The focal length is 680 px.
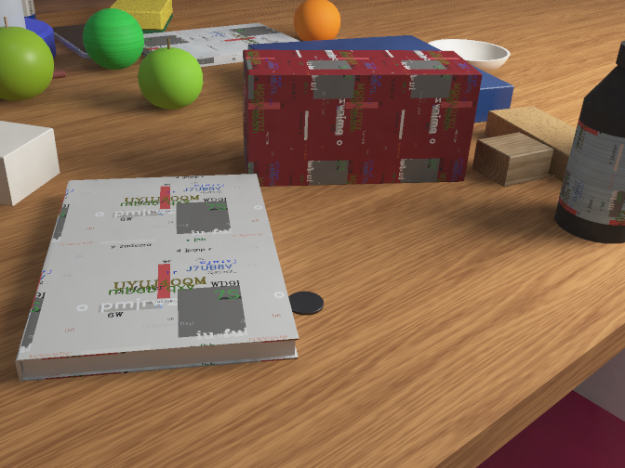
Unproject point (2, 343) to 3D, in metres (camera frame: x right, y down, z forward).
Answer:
(-0.162, 0.057, 0.356)

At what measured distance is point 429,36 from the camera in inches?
38.76

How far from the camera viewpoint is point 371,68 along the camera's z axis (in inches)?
20.14

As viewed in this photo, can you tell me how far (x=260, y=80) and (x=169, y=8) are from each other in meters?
0.57

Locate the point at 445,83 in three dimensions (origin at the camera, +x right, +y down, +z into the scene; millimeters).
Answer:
(100, -113, 511)

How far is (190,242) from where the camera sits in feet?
1.40

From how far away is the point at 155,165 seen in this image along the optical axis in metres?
0.56

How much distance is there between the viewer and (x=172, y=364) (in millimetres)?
345

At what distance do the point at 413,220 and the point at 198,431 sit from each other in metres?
0.24

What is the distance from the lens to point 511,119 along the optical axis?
622 mm

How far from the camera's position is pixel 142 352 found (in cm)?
33.8

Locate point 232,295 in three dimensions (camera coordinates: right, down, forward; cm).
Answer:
(-4.5, 3.4, 37.9)

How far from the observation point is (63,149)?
57.8 centimetres

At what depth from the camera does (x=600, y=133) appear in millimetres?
448
